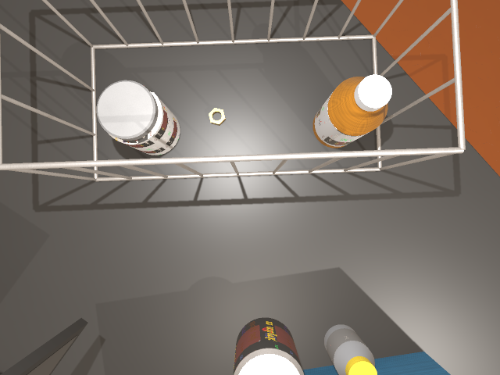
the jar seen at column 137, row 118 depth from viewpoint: 0.374 m
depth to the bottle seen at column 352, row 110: 0.365 m
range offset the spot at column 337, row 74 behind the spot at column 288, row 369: 0.120 m
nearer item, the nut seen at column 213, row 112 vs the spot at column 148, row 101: the spot at column 148, row 101
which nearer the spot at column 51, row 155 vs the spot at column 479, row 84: the spot at column 51, row 155
